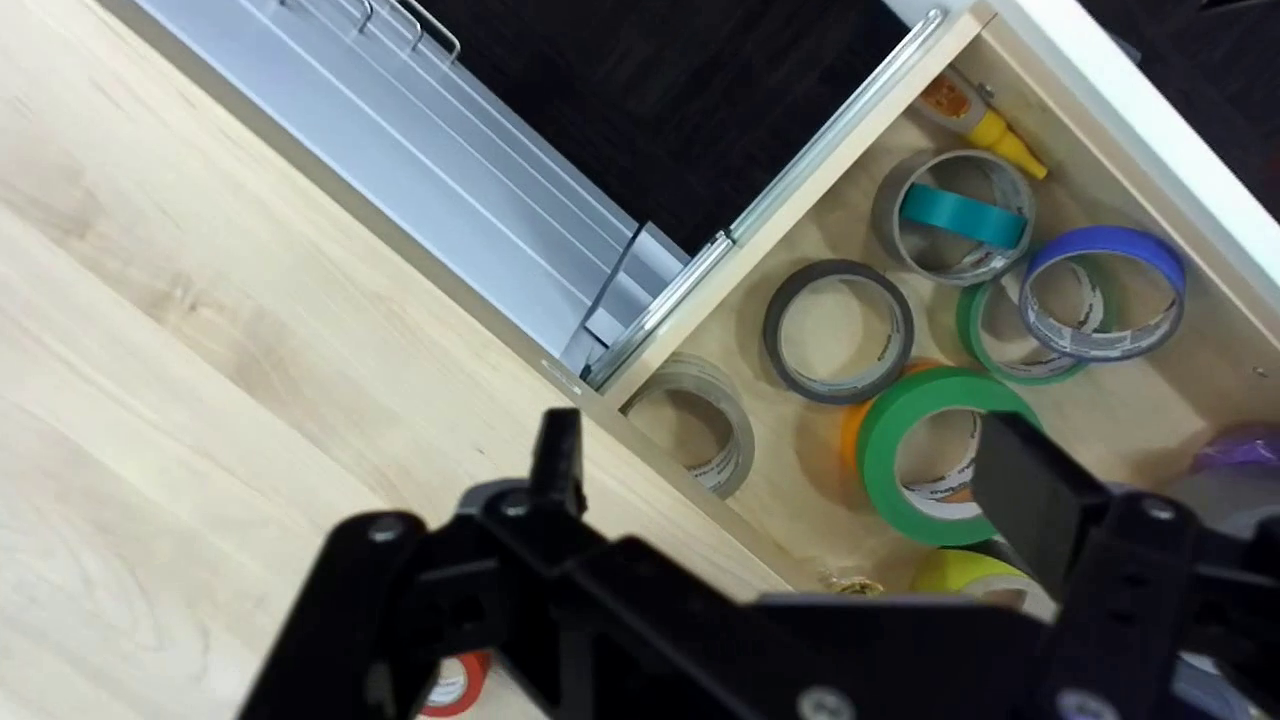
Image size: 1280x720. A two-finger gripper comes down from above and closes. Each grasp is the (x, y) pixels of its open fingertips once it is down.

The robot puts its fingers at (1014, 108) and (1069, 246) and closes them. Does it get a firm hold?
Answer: No

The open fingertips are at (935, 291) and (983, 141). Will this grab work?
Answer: Yes

